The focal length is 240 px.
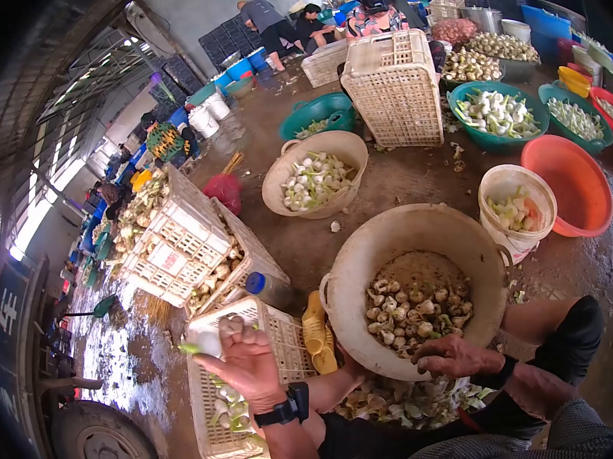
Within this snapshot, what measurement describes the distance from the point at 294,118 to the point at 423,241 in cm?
126.7

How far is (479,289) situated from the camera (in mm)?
566

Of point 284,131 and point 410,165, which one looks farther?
point 284,131

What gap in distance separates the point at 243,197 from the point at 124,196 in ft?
16.929

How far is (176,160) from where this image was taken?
7.323 feet

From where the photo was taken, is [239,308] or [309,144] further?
[309,144]

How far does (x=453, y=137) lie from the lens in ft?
3.208

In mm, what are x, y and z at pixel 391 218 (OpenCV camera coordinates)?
(283, -36, 748)

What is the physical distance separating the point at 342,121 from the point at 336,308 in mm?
1009

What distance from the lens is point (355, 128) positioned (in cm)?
148.5

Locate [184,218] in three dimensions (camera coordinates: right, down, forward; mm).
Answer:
(-369, -34, 639)

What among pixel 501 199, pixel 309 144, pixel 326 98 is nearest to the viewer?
pixel 501 199

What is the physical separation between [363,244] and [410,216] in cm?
18.6

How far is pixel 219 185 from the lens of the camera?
3.975 ft

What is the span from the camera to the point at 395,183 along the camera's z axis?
3.282ft

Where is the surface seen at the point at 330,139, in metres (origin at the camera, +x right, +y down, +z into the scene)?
(0.123, -0.478, 1.172)

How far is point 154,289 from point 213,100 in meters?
3.278

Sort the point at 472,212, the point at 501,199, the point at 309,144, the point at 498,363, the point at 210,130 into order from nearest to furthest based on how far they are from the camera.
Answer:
1. the point at 498,363
2. the point at 501,199
3. the point at 472,212
4. the point at 309,144
5. the point at 210,130

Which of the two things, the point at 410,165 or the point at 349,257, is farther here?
the point at 410,165

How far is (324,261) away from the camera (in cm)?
96.6

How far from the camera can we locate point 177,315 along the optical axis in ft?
4.150

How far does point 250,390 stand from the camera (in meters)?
0.275

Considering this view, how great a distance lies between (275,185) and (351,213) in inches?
17.13
